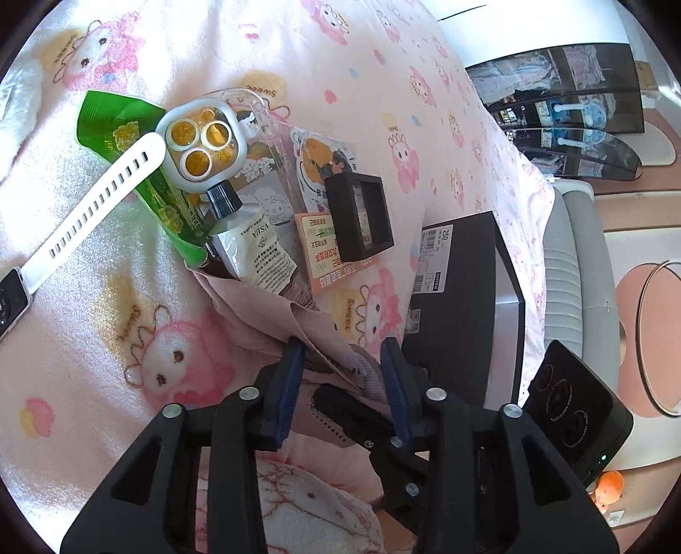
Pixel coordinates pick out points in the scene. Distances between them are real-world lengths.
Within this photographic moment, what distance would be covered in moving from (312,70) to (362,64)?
10.7 cm

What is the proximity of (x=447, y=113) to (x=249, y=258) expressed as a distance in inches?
21.75

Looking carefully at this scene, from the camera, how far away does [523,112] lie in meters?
1.33

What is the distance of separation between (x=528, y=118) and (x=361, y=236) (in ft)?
7.23

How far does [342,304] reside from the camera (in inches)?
8.73

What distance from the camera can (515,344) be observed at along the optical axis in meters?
0.43

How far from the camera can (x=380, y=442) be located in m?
0.11

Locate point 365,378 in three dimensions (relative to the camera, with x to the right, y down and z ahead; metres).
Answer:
(0.014, 0.050, 0.124)

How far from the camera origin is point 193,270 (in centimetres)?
11.8

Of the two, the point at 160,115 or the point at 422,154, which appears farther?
the point at 422,154

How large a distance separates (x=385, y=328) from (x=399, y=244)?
0.09 meters

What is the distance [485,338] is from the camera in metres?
0.22

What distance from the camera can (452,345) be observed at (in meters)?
0.25

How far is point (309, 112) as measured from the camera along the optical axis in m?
0.19

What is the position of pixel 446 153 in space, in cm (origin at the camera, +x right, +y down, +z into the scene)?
(20.0, -23.1, 41.7)

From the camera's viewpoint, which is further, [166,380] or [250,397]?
[166,380]

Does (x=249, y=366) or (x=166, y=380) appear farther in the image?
(x=249, y=366)

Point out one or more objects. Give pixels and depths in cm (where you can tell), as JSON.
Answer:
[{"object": "black box", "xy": [460, 298], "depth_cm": 26.5}, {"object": "thin round hoop", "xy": [644, 324]}, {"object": "pink pouch", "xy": [273, 307], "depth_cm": 11.6}, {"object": "fluffy white cloth", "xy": [315, 507]}, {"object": "pale pink blanket", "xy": [362, 64], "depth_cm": 24.9}]
